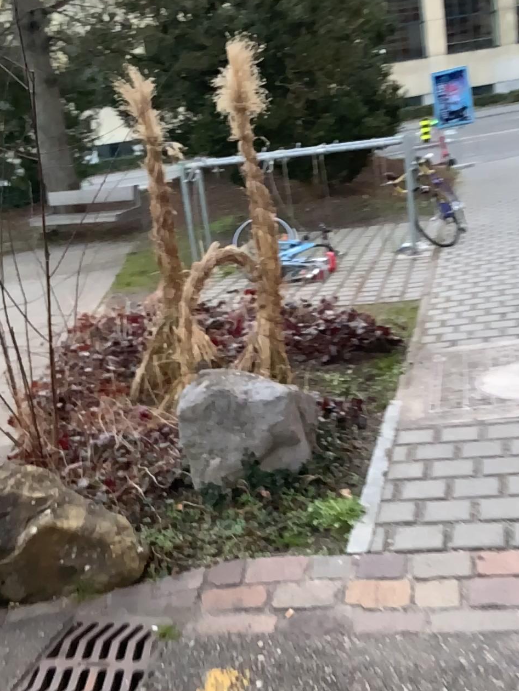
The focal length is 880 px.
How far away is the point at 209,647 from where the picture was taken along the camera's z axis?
2582mm

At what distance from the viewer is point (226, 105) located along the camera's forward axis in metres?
4.29

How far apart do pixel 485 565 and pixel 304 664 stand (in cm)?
68

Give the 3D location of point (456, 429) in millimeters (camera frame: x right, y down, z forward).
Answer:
(862, 369, 3805)

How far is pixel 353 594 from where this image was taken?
2706 millimetres

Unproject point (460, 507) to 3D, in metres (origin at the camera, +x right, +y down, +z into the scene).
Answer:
(0.72, 0.58, 3.10)

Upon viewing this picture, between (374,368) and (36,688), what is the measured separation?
2820mm

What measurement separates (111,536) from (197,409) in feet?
2.09

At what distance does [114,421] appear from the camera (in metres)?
4.12

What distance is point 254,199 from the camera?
427 cm

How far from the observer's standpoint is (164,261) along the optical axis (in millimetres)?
4214

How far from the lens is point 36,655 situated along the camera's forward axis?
2.67 meters

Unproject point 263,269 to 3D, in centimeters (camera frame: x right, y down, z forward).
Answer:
(2, -37, 435)

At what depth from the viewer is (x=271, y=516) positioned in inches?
129

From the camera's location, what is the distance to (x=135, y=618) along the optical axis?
280 centimetres
